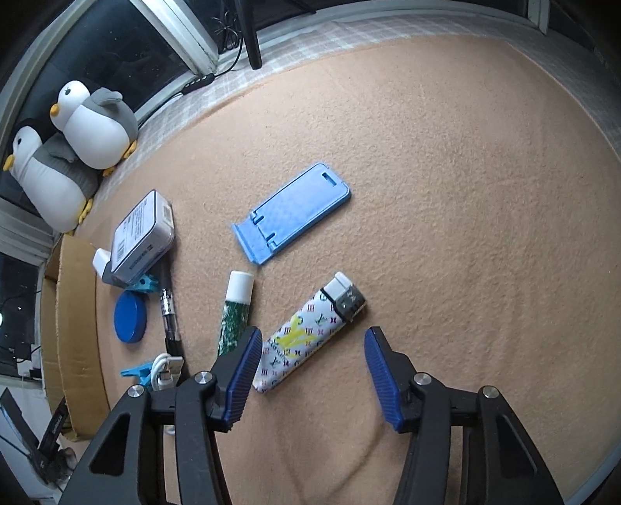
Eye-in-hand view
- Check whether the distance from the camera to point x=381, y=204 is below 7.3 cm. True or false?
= False
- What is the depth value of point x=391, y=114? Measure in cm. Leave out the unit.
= 16.4
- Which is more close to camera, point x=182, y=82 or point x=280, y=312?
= point x=280, y=312
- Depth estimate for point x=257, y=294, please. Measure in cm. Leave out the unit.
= 14.9
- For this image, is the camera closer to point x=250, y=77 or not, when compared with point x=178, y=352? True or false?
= False
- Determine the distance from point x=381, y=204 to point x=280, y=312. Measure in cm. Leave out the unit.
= 9.0
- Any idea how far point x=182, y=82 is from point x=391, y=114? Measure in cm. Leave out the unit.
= 39.5
